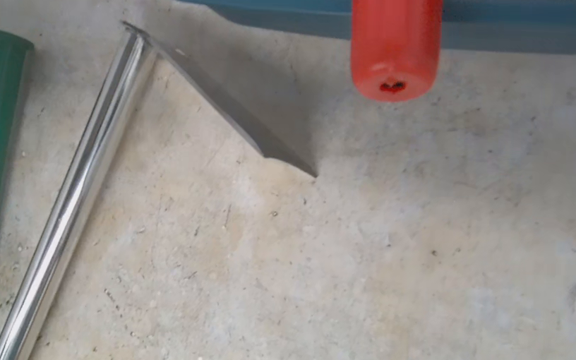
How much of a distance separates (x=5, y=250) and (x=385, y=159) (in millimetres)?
276

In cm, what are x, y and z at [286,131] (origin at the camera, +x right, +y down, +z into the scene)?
(-0.2, -2.4, 25.7)

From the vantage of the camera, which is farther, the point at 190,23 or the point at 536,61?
the point at 190,23

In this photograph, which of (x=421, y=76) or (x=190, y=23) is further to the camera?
(x=190, y=23)

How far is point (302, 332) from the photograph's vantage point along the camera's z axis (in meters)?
0.244

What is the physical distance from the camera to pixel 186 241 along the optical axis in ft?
0.897

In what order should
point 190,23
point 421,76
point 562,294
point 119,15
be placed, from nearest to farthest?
point 421,76, point 562,294, point 190,23, point 119,15

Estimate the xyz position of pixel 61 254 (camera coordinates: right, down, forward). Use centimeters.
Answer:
(-14.4, 4.4, 28.5)

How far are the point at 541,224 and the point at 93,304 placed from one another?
0.830 ft

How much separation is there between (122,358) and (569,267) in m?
0.240

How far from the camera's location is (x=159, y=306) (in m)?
0.276

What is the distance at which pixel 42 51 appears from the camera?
333mm

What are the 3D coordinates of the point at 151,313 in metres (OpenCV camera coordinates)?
(-0.084, 0.075, 0.278)

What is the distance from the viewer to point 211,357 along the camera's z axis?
26.1 centimetres

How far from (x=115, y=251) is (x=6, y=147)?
11.9 centimetres

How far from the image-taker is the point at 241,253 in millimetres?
260

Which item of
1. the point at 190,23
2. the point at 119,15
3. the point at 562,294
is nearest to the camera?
the point at 562,294

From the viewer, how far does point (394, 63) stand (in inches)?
5.43

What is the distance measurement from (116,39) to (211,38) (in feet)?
0.243

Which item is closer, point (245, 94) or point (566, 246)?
point (566, 246)

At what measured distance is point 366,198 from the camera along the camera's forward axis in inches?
9.40

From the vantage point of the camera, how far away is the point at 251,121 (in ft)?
0.848

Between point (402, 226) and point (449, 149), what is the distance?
3.9 cm
